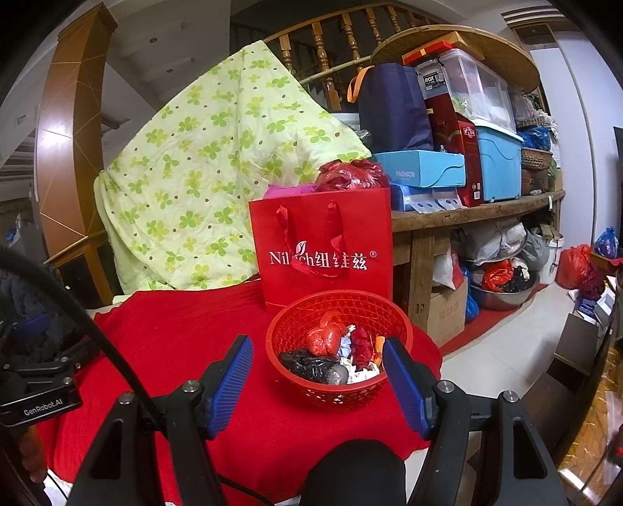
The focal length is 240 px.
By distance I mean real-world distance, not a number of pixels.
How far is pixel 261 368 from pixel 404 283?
50.1 cm

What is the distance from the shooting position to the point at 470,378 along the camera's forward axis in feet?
2.56

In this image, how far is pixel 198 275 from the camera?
3.431 feet

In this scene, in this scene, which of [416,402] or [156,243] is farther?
[156,243]

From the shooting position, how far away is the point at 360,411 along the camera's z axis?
36.0 centimetres

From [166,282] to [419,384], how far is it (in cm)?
123.6

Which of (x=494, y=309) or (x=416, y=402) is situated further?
(x=494, y=309)

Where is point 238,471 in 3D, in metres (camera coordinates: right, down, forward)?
(-0.123, 0.315, 0.268)

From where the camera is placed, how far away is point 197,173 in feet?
3.50

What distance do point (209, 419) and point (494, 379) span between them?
110.9cm

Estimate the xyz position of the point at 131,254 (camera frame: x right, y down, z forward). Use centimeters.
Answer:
(-102.8, -11.0, 103.5)

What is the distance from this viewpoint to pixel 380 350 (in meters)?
0.38

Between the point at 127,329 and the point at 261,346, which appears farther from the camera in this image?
the point at 127,329

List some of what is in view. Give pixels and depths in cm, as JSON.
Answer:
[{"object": "black crumpled bag", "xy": [311, 366], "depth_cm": 33.2}, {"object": "red paper gift bag", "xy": [322, 253], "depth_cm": 54.0}, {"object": "red knotted bag", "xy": [324, 339], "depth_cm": 35.8}, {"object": "red cloth", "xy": [175, 334], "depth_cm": 67.1}, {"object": "red plastic basket", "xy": [290, 323], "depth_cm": 44.7}]

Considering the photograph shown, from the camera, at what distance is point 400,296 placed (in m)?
0.76

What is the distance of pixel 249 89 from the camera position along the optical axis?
2.988ft

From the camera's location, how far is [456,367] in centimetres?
86.4

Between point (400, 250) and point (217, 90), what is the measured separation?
1.29m
